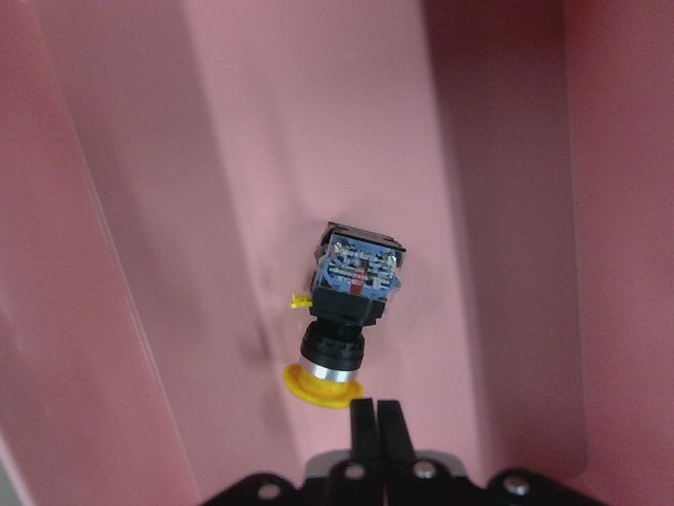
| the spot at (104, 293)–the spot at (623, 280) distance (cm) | 23 |
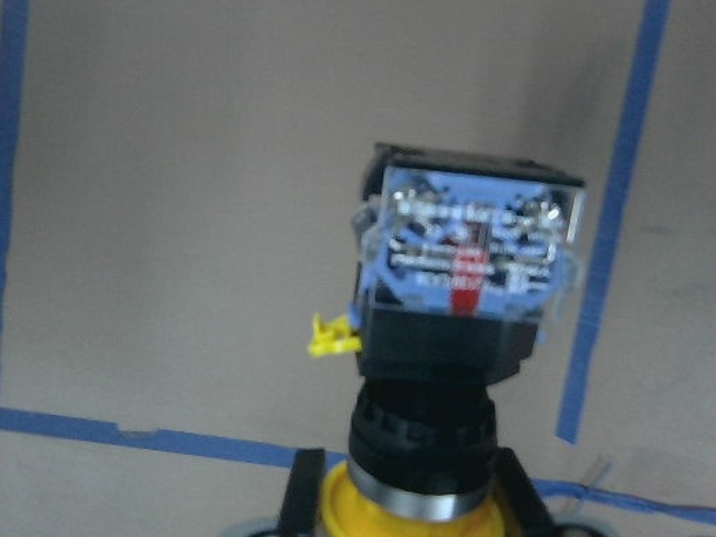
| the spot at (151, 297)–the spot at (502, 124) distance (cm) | 15 |
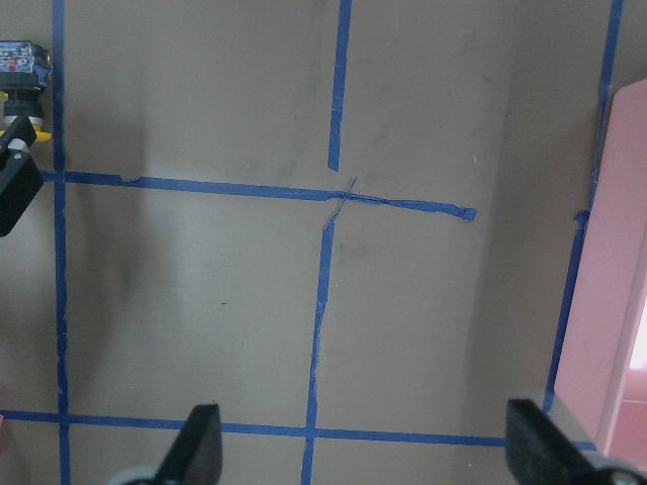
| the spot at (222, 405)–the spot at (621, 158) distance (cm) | 42 |
